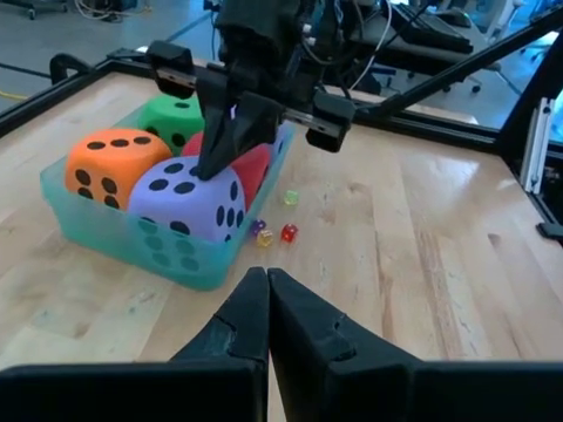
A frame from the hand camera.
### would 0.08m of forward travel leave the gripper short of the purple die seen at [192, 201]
yes

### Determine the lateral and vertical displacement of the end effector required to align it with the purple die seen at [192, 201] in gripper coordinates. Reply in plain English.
Shift 0.04m to the left and 0.04m down.

